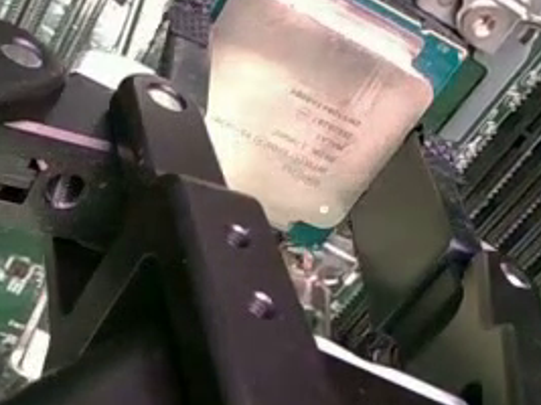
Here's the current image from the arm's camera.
Distance of the surface at (517, 381) relative to the surface at (136, 367) in centimetres? No need to be exact. Leave out the unit. 5
Which object, the surface at (11, 92) or the surface at (136, 367), has more distance to the camera? surface at (11, 92)
Estimate how far the surface at (321, 179) lies from the surface at (86, 401) in the physical scene. [centimetres] No need to be exact. Leave out the unit. 10
For this image, determine the depth of the surface at (86, 401). [centimetres] No need to be exact. Leave out the unit. 7
Which object lies further away from the lens, the surface at (321, 179) or the surface at (179, 320)? surface at (321, 179)
Tell me how far into the scene the surface at (517, 381) sits, measured from the camera. [centimetres] No need to be exact. Leave out the unit. 9
